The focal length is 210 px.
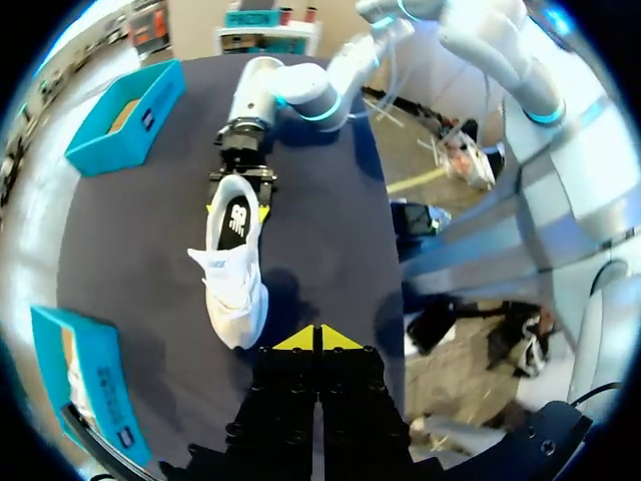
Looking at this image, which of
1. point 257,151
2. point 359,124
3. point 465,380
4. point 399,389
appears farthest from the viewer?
point 465,380

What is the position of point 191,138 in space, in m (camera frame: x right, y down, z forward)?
(-0.336, -0.282, 0.434)

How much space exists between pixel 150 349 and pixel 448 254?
85.5 centimetres

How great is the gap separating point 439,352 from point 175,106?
1.957 metres

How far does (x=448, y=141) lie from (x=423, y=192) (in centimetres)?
90.7

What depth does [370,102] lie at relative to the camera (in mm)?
1759

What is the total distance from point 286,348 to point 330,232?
0.356 meters

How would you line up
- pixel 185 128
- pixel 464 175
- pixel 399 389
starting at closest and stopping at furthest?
1. pixel 399 389
2. pixel 185 128
3. pixel 464 175

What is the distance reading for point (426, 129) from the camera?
73.81 inches

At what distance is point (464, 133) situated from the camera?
1.693 meters

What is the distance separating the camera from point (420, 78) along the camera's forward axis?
1.518 metres

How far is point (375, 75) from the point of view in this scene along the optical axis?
62.66 inches

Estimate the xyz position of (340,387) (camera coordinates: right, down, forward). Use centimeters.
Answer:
(0.8, 5.3, 6.6)

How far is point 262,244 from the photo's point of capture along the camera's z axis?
402 mm

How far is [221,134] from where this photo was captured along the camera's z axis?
0.352 metres

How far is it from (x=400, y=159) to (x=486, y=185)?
1267mm

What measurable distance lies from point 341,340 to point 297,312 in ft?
0.974

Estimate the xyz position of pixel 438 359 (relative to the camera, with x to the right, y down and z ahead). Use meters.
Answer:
(0.863, 0.824, 1.196)

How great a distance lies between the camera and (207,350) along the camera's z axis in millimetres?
323

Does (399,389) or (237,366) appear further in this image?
(399,389)

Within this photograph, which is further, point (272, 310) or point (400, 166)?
point (400, 166)

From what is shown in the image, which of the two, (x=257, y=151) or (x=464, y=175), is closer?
(x=257, y=151)

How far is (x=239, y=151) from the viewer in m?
0.308
